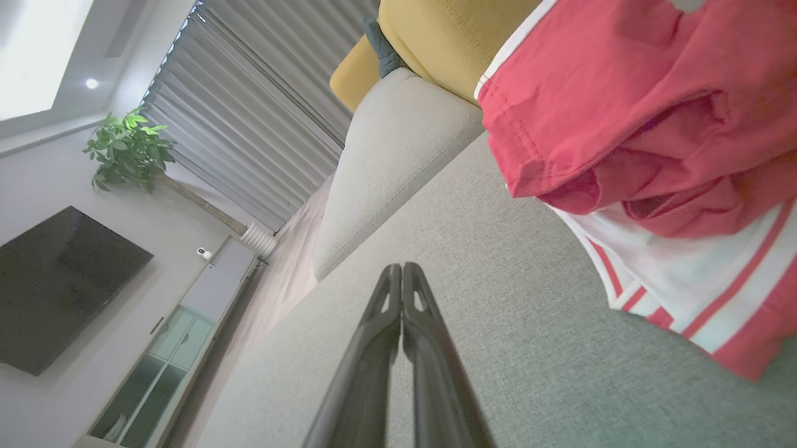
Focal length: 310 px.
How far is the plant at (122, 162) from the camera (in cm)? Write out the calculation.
Real span ≈ 79.6 cm
Endpoints: (102, 189), (150, 125)
Span in pixels = √((150 − 102)² + (189 − 125)²) = 80 px
Distance = focal length × real span / span in pixels = 310 × 79.6 / 80 = 308.4 cm
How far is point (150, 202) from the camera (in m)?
3.060
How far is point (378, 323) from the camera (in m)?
0.079
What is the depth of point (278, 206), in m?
4.197
